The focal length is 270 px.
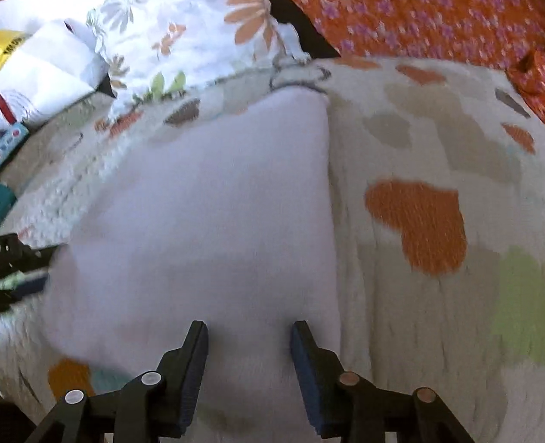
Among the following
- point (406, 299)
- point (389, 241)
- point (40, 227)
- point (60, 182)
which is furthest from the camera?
point (60, 182)

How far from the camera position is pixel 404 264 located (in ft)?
0.499

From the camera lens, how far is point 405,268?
150mm

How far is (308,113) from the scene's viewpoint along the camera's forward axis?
23.9 centimetres

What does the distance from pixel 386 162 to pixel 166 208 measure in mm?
193

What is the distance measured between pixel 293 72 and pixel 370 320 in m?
0.403

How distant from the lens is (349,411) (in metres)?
0.060

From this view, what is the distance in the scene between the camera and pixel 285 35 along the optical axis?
0.411 meters

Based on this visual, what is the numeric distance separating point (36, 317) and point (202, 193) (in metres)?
0.225

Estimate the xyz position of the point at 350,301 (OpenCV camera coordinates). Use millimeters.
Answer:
(46, 45, 143)

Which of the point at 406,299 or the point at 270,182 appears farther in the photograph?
the point at 270,182

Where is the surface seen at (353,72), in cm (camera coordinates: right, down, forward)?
(13.1, -23.9, 35.7)

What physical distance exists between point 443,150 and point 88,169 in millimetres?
509

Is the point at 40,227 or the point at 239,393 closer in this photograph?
the point at 239,393

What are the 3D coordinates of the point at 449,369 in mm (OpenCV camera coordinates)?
(99, 74, 102)

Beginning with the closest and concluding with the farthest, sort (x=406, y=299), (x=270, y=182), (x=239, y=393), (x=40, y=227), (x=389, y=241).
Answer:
(x=239, y=393) → (x=406, y=299) → (x=389, y=241) → (x=270, y=182) → (x=40, y=227)

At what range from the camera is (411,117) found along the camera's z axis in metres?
0.260

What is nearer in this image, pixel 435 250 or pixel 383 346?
pixel 383 346

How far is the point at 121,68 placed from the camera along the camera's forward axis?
0.444 m

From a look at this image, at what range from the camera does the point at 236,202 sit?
186 millimetres

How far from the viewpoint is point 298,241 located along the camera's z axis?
16.0 cm

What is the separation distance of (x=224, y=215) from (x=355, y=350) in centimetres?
12.1

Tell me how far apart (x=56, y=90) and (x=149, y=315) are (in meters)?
0.788
